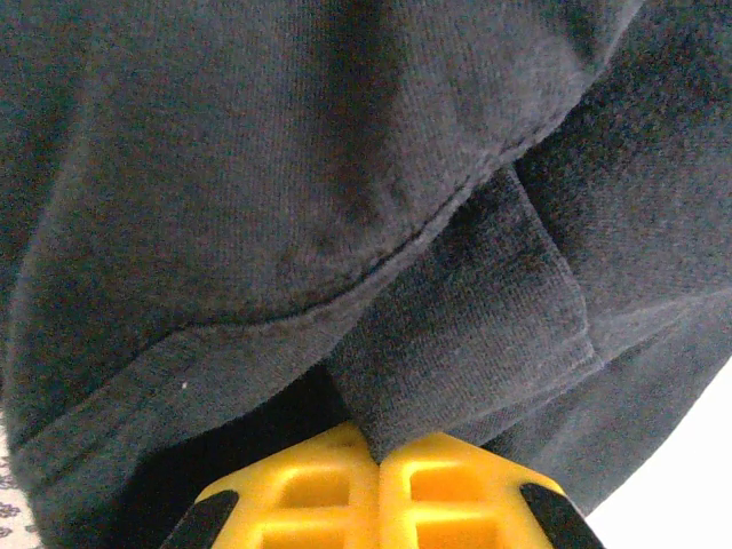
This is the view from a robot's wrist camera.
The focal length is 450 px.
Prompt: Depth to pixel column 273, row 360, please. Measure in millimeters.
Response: about 61 millimeters

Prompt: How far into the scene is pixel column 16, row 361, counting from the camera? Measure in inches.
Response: about 2.4 inches

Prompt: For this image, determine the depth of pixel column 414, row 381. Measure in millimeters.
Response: about 63 millimeters

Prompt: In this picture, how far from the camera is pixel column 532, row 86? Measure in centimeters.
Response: about 5.3 centimeters

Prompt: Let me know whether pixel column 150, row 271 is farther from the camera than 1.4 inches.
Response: yes

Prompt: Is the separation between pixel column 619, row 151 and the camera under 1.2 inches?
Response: no

